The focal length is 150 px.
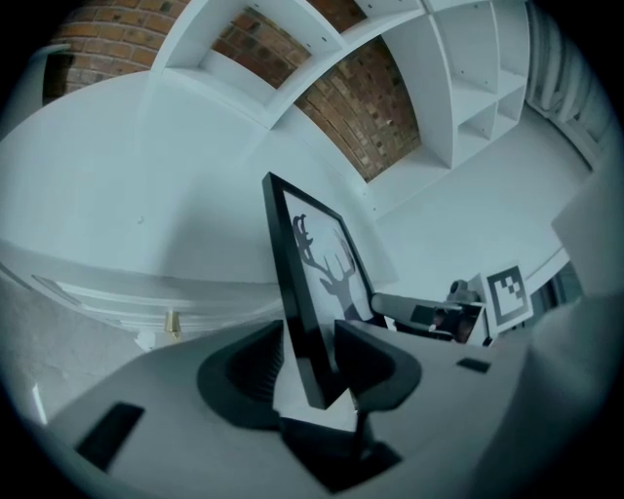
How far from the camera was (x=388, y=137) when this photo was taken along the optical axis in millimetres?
649

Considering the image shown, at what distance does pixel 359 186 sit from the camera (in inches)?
32.03

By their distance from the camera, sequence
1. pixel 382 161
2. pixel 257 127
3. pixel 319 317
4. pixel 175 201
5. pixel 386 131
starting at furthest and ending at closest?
pixel 382 161 → pixel 386 131 → pixel 257 127 → pixel 319 317 → pixel 175 201

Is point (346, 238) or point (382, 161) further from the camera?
point (382, 161)

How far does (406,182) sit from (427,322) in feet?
2.679

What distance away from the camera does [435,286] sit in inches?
21.19

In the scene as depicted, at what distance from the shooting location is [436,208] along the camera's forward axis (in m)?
0.566

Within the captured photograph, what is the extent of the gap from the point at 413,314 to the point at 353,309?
0.219 feet

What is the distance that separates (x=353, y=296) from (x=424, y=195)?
769mm

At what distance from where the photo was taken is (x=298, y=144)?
1.292ft

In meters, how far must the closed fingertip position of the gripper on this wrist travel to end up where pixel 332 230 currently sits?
0.116

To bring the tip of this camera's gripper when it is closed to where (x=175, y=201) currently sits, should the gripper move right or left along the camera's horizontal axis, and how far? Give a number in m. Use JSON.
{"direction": "left", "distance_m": 0.093}

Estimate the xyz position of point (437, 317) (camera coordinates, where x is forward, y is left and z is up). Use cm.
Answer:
(11.6, -13.1, -7.0)

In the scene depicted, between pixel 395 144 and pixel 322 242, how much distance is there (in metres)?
0.957

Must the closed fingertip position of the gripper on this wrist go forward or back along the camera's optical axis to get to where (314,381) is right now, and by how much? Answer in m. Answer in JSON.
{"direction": "back", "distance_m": 0.027}

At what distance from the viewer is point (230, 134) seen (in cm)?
15.1

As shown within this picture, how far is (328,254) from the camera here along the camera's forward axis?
15.4cm

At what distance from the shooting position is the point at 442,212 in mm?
546

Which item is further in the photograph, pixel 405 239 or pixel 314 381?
pixel 405 239

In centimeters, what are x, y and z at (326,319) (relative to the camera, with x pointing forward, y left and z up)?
(11.5, -1.3, -5.8)

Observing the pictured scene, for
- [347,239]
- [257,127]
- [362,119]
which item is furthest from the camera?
[362,119]

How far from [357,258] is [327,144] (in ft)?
1.909

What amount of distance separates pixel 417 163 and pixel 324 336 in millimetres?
958

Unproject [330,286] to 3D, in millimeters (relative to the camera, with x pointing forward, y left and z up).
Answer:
(135, -18, -34)

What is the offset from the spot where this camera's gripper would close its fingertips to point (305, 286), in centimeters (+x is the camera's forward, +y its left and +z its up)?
(0.4, 1.2, 2.5)

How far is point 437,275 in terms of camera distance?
540mm

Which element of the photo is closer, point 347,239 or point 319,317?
point 319,317
